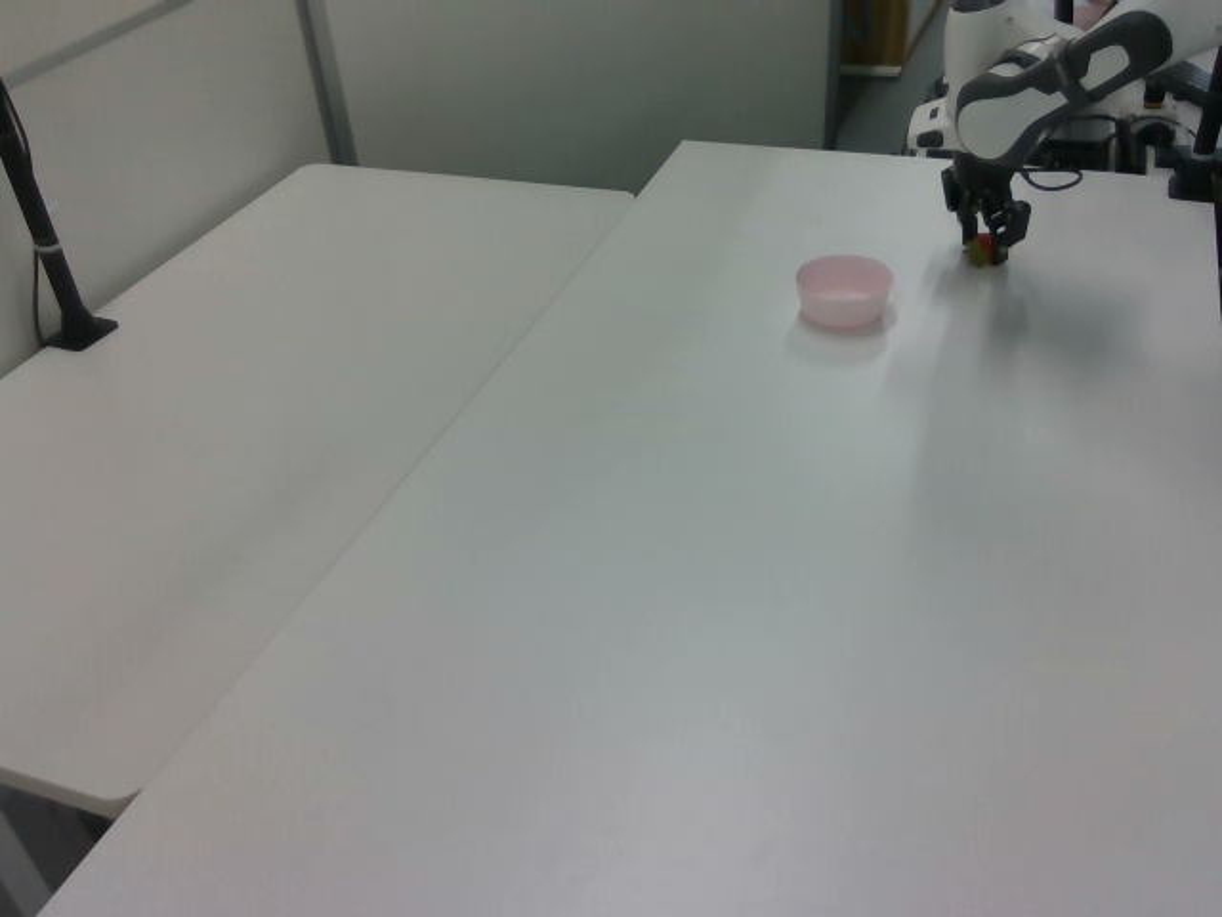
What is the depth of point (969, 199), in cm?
147.9
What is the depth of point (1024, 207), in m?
1.418
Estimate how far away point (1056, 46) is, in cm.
123.5
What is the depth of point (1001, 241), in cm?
147.5
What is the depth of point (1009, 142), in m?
1.221
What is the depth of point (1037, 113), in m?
1.182
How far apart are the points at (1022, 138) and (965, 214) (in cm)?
30.3
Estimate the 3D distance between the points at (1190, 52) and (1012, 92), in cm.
16.9
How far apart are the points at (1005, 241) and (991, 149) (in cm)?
24.5
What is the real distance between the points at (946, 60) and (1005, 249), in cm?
27.4
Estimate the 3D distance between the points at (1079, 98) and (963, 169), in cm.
27.6
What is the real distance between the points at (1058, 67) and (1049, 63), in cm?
1.1
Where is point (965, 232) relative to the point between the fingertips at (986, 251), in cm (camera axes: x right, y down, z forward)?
-2.7, -2.6, 0.3
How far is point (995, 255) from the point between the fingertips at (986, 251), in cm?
4.0
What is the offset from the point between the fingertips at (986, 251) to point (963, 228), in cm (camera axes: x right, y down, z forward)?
-3.0, -3.0, -0.1
